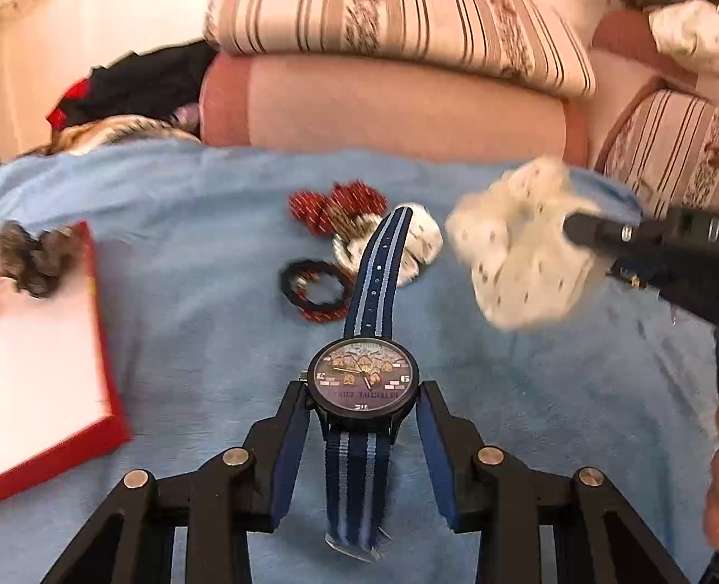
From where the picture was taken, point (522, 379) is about 0.231 m away.
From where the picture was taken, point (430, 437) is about 0.095 m away.
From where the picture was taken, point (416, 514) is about 0.153 m away.
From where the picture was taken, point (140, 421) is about 0.171 m away.
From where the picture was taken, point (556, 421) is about 0.202 m away.
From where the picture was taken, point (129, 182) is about 0.398 m away.
